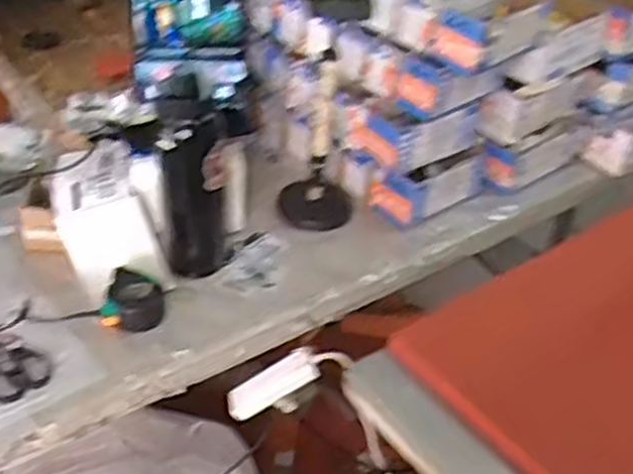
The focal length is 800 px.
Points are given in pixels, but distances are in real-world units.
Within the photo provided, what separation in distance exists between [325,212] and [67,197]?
0.353 m

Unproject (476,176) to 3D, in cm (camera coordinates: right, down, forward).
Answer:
(23.5, -8.9, 117.8)

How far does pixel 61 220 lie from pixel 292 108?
38.8cm

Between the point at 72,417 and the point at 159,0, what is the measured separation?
0.591 m

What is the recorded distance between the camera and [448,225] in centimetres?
112.0

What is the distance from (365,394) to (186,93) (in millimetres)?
387

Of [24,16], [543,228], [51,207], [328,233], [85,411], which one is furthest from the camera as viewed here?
[24,16]

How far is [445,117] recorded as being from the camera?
3.532 feet

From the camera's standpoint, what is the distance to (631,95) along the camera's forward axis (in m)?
1.185

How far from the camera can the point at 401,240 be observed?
109.9 cm

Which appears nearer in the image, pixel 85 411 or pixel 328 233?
pixel 85 411

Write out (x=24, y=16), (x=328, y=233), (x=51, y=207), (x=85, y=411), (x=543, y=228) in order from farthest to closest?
1. (x=24, y=16)
2. (x=543, y=228)
3. (x=328, y=233)
4. (x=51, y=207)
5. (x=85, y=411)

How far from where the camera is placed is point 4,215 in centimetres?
106.3

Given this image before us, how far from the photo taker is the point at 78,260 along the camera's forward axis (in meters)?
1.009

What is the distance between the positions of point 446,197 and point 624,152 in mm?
313

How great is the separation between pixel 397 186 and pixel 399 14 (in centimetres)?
22.1

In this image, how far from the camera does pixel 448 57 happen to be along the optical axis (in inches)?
38.65

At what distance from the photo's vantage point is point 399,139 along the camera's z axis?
1060mm

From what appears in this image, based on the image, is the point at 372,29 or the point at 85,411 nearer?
the point at 85,411

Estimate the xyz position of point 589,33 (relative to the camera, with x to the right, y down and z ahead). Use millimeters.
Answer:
(389, -290, 1142)

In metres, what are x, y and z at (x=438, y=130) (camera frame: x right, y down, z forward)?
(0.164, -0.143, 1.074)

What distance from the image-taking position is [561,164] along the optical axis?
1.286m
